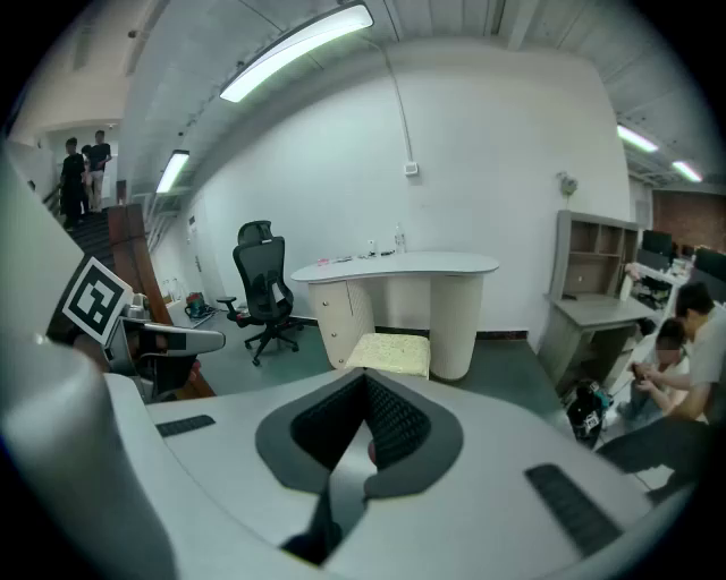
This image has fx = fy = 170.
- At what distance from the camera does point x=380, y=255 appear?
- About 119.0 centimetres.
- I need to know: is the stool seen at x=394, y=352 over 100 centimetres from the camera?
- Nope
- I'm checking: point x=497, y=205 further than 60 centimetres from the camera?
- Yep
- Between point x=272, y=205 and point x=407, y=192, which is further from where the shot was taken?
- That would be point x=272, y=205.
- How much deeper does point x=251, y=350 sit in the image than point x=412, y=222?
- Approximately 38.3 centimetres.
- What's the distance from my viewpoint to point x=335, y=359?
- The camera is 110.3 centimetres from point x=335, y=359.
